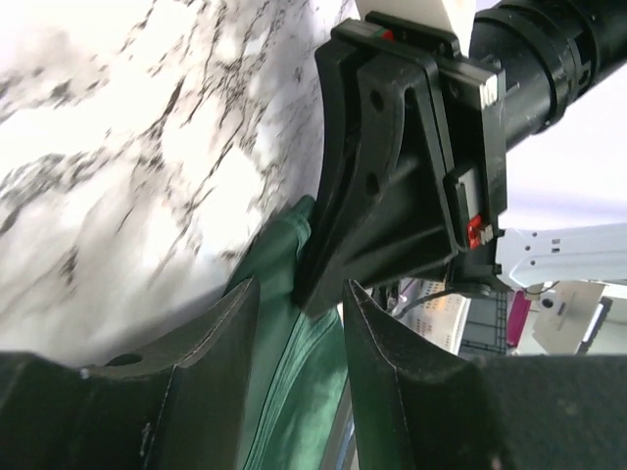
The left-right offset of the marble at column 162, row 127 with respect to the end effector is 1.4 in to the left.
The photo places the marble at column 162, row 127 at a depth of 4.1 in.
